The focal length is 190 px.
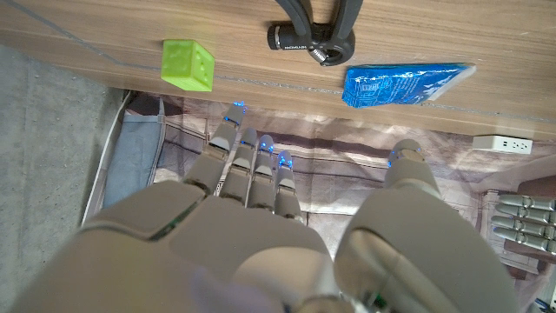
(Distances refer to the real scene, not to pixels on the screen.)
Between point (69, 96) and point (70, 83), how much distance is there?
3.1 cm

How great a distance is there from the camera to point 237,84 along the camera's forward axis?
1.501 feet

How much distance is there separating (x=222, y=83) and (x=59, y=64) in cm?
41.5

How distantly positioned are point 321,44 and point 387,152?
60.9cm

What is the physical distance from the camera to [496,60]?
240mm

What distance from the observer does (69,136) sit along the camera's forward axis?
0.553m

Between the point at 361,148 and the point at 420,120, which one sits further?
the point at 361,148

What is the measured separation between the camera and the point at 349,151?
2.221 feet

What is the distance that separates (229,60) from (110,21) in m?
0.159

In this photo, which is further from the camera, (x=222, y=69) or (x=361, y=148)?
(x=361, y=148)

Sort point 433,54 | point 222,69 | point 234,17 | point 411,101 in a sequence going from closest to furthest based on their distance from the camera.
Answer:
point 234,17
point 433,54
point 411,101
point 222,69

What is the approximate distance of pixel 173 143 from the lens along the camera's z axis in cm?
68.4

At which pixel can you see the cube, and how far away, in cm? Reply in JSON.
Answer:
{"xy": [188, 64], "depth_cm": 28.4}

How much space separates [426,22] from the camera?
0.628 feet

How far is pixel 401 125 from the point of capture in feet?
2.251

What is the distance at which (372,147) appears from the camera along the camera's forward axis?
0.689m

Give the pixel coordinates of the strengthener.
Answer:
(314, 27)

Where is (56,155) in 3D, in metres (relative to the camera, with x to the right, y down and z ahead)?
(-0.617, -0.020, 0.530)

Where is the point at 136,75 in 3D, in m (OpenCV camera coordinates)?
(-0.361, -0.203, 0.481)
